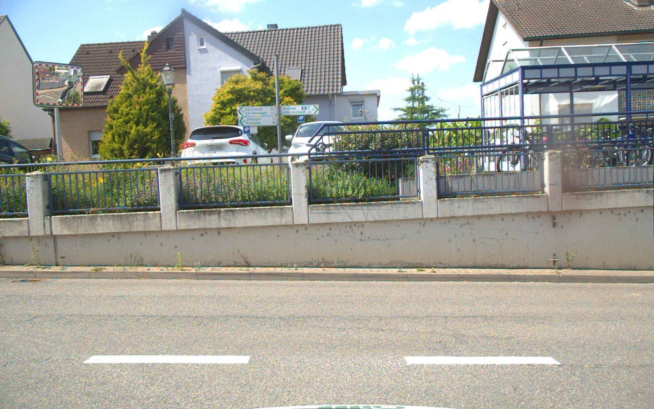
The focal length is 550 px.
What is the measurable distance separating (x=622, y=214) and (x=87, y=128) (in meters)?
28.6

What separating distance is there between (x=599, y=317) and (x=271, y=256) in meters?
5.90

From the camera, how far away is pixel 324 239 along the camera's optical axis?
10.9 meters

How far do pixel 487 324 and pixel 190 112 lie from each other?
87.7 feet

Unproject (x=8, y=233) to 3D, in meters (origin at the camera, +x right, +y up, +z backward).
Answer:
(-6.26, -0.60, -10.63)

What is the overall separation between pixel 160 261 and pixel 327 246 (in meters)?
3.28

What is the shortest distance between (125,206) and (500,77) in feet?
33.3

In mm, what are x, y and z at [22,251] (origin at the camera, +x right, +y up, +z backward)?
(-6043, -930, -10733)

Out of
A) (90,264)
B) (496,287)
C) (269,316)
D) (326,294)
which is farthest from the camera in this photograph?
(90,264)

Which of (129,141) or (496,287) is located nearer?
(496,287)

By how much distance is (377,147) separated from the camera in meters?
11.2

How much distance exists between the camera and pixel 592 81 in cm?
1668

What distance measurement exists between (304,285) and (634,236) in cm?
694

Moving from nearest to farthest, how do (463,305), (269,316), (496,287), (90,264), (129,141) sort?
(269,316) → (463,305) → (496,287) → (90,264) → (129,141)

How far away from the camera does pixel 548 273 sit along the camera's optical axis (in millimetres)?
10704

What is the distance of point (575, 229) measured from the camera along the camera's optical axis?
11228mm

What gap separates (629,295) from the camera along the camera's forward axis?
9231 millimetres

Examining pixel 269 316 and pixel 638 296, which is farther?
pixel 638 296

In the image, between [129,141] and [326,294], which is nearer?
[326,294]

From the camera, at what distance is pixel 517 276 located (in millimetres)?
10608

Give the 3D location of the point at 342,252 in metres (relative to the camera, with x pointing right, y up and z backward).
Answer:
(0.20, -0.96, -10.93)

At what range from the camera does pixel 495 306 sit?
808 cm

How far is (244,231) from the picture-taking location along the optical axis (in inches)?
426
